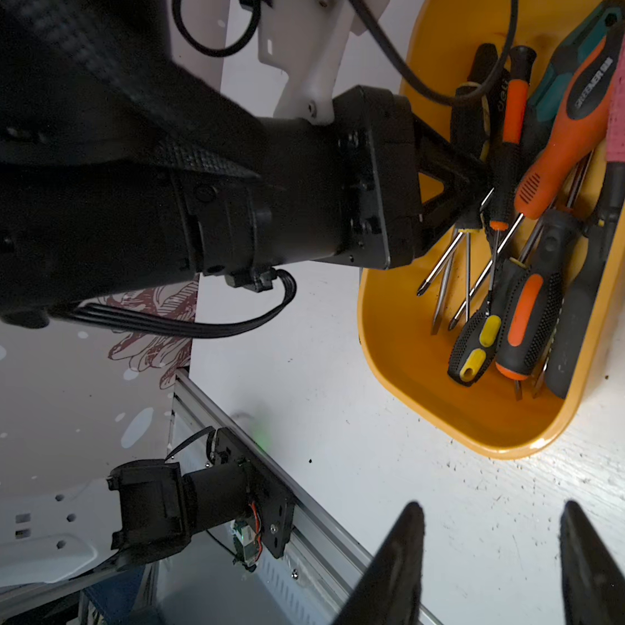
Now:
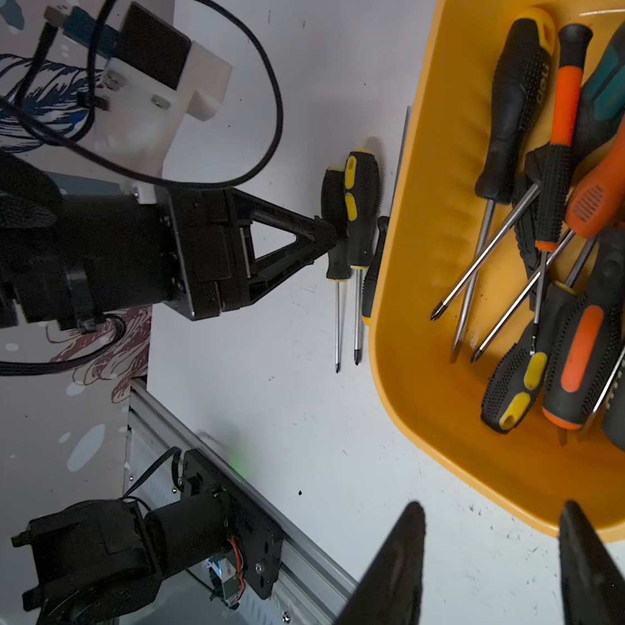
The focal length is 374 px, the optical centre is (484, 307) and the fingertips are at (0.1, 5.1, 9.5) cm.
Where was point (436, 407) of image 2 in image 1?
[414, 368]
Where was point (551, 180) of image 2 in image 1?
[504, 171]
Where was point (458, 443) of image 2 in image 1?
[432, 396]
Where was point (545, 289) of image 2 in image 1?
[500, 262]
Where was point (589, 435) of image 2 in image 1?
[541, 391]
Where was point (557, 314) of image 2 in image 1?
[508, 283]
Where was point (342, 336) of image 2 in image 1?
[348, 320]
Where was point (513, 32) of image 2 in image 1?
[478, 55]
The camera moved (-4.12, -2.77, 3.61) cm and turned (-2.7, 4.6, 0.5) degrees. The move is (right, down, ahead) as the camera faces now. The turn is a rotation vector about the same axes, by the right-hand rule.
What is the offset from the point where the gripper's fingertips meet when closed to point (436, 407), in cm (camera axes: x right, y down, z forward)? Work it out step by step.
In image 1: (414, 368)
Lens distortion: small
Corrected for the turn = (414, 368) rotated by (2.7, -4.6, -0.5) degrees = (383, 352)
Disparity in y = 352 - 407 = -55 px
Pixels from centre = 352 - 307 = 45 px
Depth = (focal length * move down - pixels from centre * move ahead) / disparity = (374 * (-2.77) - 45 * 3.61) / (-55) = (-1035.98 - 162.45) / (-55) = -1198.43 / (-55) = 21.8 cm
Right of the camera ≈ -2.8 cm
Down from the camera ≈ 5.5 cm
Offset = (right, down, depth) - fingertips = (-2.8, 5.5, 21.8) - (0.1, 5.1, 9.5) = (-2.9, 0.4, 12.3) cm
Between the fingers? no
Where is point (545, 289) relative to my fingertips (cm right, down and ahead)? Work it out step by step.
In image 1: (500, 262)
Lens distortion: small
Corrected for the turn = (500, 262) rotated by (2.7, -4.6, -0.5) degrees = (469, 244)
Disparity in x = 469 - 545 = -76 px
Pixels from centre = 469 - 484 = -15 px
Depth = (focal length * move right - pixels from centre * move ahead) / disparity = (374 * (-4.12) - (-15) * 3.61) / (-76) = (-1540.88 - (-54.15)) / (-76) = -1486.73 / (-76) = 19.6 cm
Right of the camera = (x - centre x) * depth / focal length = (545 - 484) * 19.6 / 374 = 3.2 cm
Down from the camera = (y - centre y) * depth / focal length = (289 - 307) * 19.6 / 374 = -0.9 cm
Offset = (right, down, depth) - fingertips = (3.2, -0.9, 19.6) - (0.1, 5.1, 9.5) = (3.1, -6.0, 10.1) cm
Between the fingers? no
